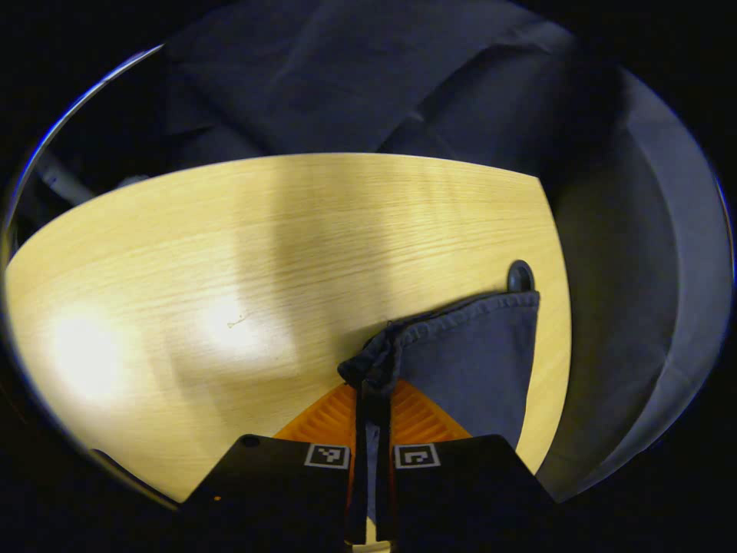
measured depth of the point at (361,180):
15.3 centimeters.
the point at (529,209) distance from lens:
23.0 centimeters.
viewer distance to the point at (515,238):
21.4 centimeters.
camera range to the point at (468,193):
19.0 centimeters.
estimated 3D distance, the point at (361,180) to the point at (515,238):
16.7 centimeters.
